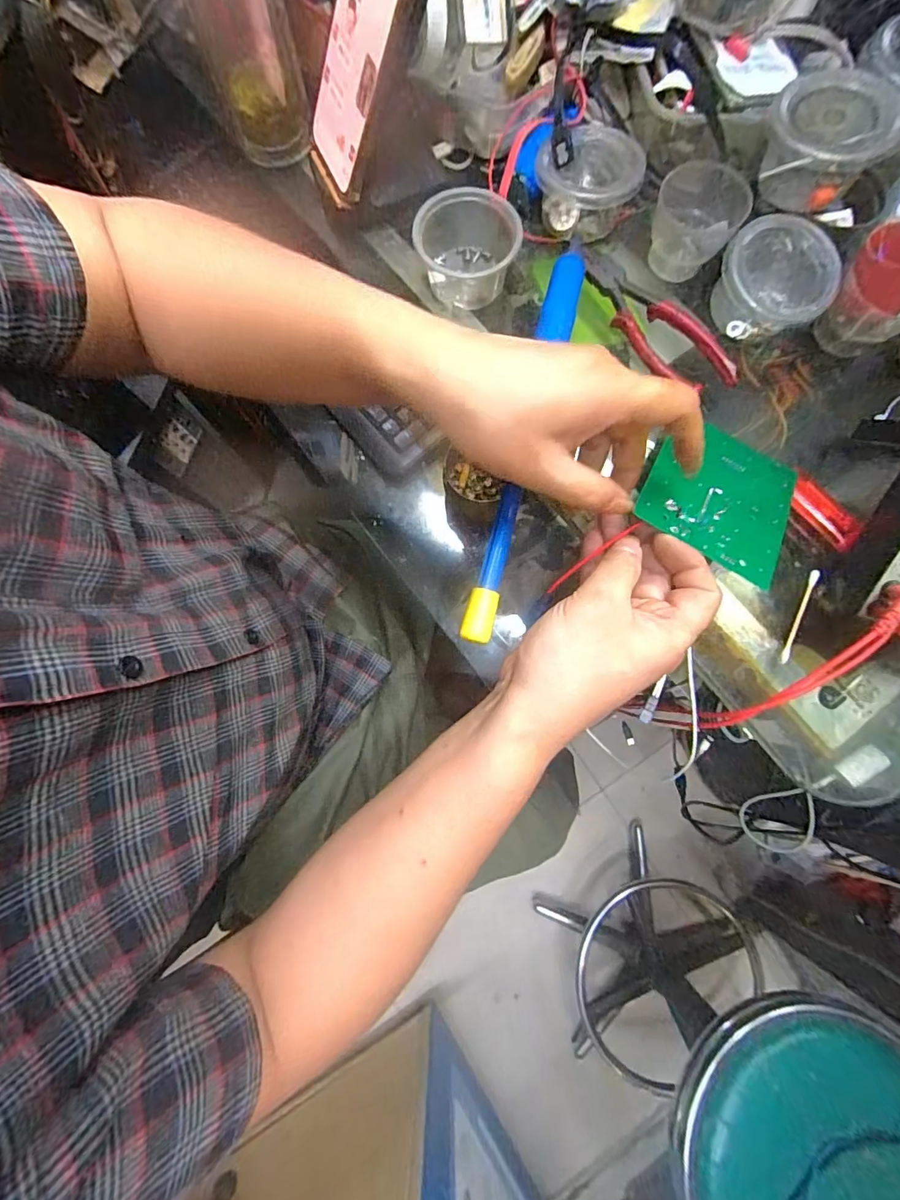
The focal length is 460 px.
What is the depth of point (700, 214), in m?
0.330
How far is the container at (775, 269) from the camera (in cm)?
33.9
